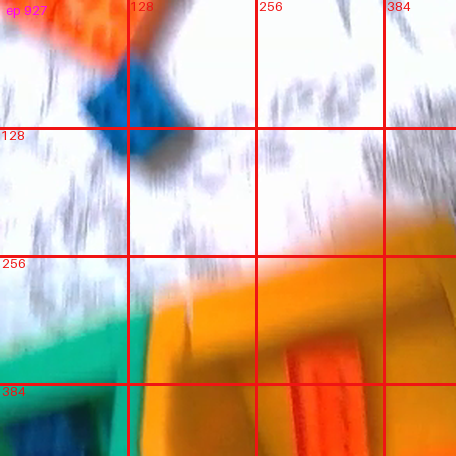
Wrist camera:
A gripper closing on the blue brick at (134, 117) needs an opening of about 33 millimetres.
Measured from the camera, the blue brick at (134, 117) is 238 millimetres away.
